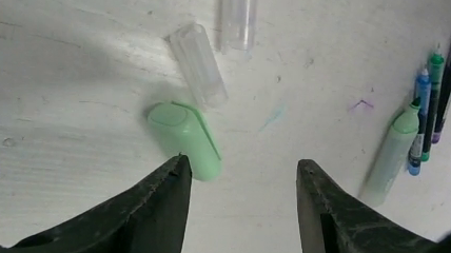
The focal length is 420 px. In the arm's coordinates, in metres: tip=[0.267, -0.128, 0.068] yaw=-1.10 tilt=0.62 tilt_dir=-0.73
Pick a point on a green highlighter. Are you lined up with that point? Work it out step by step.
Green highlighter: at (178, 124)
Where the gripper would land if lowered straight down: (190, 109)
Error right in the image ~ -0.008 m
Error up in the image ~ -0.002 m
Image right, in the arm's axes = (cos(yaw), sin(yaw)) = (cos(-1.10), sin(-1.10)) = (0.454, -0.891)
Image up, in the arm's axes = (-sin(yaw), cos(yaw)) = (0.891, 0.454)
Move = error right * image right + error up * image up = -0.008 * (0.454, -0.891) + (-0.002) * (0.891, 0.454) = (-0.005, 0.006) m
Target = tip + move = (0.267, -0.128) + (-0.005, 0.006) = (0.262, -0.122) m
Length of the move = sqrt((-0.005)**2 + 0.006**2) = 0.008 m
Lined up (within 0.02 m)? 0.008 < 0.02, so yes
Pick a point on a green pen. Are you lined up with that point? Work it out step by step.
Green pen: at (436, 63)
Where the gripper would land if lowered straight down: (190, 109)
Error right in the image ~ 0.181 m
Error up in the image ~ -0.037 m (measured in the arm's xy plane; from this camera angle, the point appears above the landing spot)
Image right, in the arm's axes = (cos(yaw), sin(yaw)) = (cos(-1.10), sin(-1.10)) = (0.454, -0.891)
Image up, in the arm's axes = (-sin(yaw), cos(yaw)) = (0.891, 0.454)
Move = error right * image right + error up * image up = 0.181 * (0.454, -0.891) + (-0.037) * (0.891, 0.454) = (0.049, -0.178) m
Target = tip + move = (0.267, -0.128) + (0.049, -0.178) = (0.316, -0.306) m
Length of the move = sqrt(0.049**2 + (-0.178)**2) = 0.185 m
Lined up (within 0.02 m)? 0.185 >= 0.02, so no
